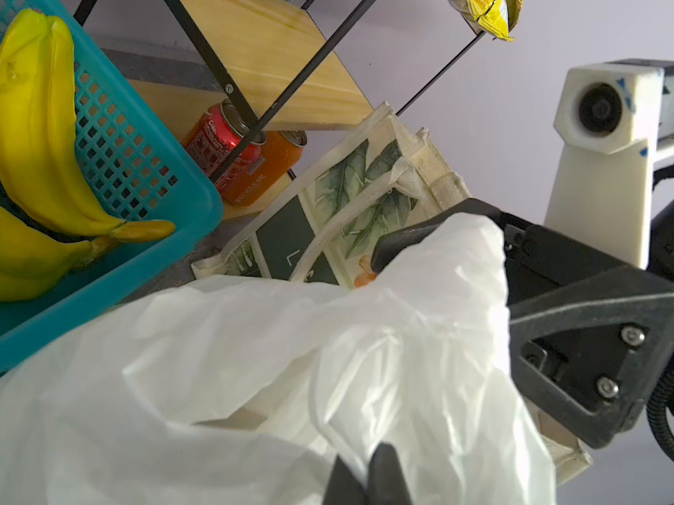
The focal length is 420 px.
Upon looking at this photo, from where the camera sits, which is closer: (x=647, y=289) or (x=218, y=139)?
(x=647, y=289)

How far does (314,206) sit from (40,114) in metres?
0.217

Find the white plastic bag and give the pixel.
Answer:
(203,414)

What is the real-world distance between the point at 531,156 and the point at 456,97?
14.2 centimetres

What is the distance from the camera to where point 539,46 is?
0.581 metres

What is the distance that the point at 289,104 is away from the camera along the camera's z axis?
394mm

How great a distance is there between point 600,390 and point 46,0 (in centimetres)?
45.0

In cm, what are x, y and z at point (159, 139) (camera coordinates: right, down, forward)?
(-14.7, -9.0, 35.8)

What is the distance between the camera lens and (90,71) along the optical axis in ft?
1.155

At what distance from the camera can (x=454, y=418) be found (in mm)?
92

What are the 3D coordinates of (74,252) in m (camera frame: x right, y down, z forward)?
(-0.191, -0.001, 0.320)

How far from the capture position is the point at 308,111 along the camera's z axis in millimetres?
417

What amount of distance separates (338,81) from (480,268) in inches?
18.73

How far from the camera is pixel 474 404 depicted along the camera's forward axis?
0.092 meters

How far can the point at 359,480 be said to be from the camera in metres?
0.085

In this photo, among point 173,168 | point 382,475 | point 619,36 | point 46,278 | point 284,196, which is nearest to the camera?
point 382,475

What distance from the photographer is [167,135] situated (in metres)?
0.364

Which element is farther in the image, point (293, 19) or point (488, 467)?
point (293, 19)
